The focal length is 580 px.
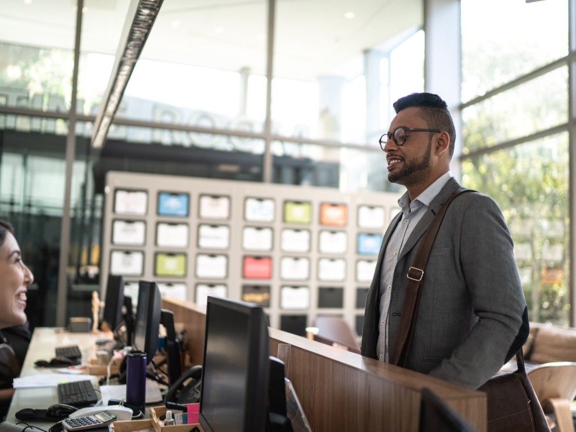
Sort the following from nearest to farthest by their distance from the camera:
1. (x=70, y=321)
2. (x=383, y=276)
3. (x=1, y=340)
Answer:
1. (x=383, y=276)
2. (x=1, y=340)
3. (x=70, y=321)

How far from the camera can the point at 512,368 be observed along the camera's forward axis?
4.47 metres

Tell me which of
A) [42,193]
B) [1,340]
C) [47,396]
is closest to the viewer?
[47,396]

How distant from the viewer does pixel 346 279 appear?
689cm

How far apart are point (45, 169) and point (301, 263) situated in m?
3.09

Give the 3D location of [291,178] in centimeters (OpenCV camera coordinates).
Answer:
(5, -48, 739)

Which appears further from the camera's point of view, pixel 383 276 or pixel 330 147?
pixel 330 147

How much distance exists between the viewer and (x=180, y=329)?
136 inches

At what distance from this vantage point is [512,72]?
6.92 meters

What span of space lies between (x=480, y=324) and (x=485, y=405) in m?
0.34

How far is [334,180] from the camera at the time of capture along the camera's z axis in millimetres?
7510

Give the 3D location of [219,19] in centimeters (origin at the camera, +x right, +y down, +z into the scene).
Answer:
(-87, -250, 741)

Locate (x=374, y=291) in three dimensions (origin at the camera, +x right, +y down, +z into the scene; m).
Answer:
(0.28, 0.25, 1.90)

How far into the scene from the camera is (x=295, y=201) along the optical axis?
6801 millimetres

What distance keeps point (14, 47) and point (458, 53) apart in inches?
222

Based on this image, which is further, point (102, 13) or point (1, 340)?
point (102, 13)

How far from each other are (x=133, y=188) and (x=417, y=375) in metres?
5.25

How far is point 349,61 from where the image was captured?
7904mm

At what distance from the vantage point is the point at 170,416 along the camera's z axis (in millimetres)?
1915

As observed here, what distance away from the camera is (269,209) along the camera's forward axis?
22.0 ft

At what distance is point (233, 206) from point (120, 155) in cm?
150

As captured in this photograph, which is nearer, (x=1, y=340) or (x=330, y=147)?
(x=1, y=340)

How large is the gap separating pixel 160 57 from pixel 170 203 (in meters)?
2.03
